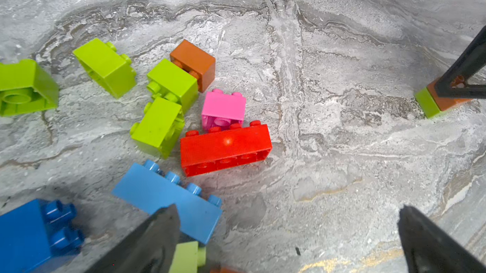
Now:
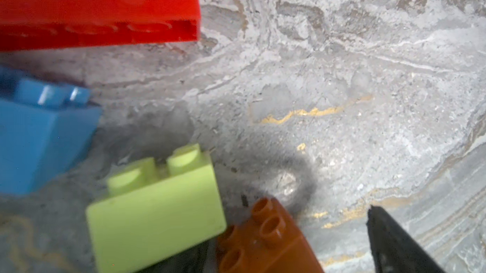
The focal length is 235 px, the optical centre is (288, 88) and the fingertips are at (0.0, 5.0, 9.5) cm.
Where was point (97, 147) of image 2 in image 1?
[222, 220]
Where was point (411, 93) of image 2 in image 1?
[387, 173]
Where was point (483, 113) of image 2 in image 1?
[446, 181]
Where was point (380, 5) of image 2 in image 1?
[353, 125]
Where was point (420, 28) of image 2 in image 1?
[381, 133]
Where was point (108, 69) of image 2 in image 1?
[226, 180]
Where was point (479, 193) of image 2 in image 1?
[468, 244]
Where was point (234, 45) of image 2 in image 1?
[281, 159]
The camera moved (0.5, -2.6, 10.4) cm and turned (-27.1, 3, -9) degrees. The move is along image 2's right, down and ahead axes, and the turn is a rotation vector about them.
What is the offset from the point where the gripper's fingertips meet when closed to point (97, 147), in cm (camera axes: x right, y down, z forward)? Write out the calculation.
In image 1: (222, 220)
Lens distortion: small
With the camera's turn undone = (222, 220) rotated by (27.1, -3, 9) degrees = (208, 87)
Shift in x = 208 - 97 = 111 px
Pixels from centre = 208 - 288 = -80 px
Depth = (focal length · move right - pixels from centre · move ahead) / shift = (235 · 0.5 - (-80) · 10.4) / 111 = (117.5 - (-832)) / 111 = 949.5 / 111 = 8.6 cm
Right of the camera ≈ -7.0 cm
Down from the camera ≈ 2.0 cm
From the fingertips = (right, down, depth) - fingertips = (-7.0, 2.0, 8.6) - (0.0, 5.0, 9.5) = (-7.0, -3.0, -0.9) cm
Would the fingertips close on that exact spot? no
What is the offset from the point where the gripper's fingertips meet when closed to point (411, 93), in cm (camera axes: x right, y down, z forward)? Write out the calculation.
In image 1: (387, 173)
Lens distortion: small
With the camera's turn undone = (387, 173) rotated by (27.1, -3, 9) degrees = (362, 70)
Shift in x = 362 - 411 = -49 px
Pixels from centre = 362 - 288 = 74 px
Depth = (focal length · move right - pixels from centre · move ahead) / shift = (235 · 0.5 - 74 · 10.4) / (-49) = (117.5 - 769.6) / (-49) = -652.1 / (-49) = 13.3 cm
Right of the camera = (x - centre x) · depth / focal length = (411 - 288) · 13.3 / 235 = 7.0 cm
Down from the camera = (y - centre y) · depth / focal length = (93 - 88) · 13.3 / 235 = 0.3 cm
From the fingertips = (right, down, depth) - fingertips = (7.0, 0.3, 13.3) - (0.0, 5.0, 9.5) = (7.0, -4.7, 3.8) cm
Would the fingertips close on that exact spot? no
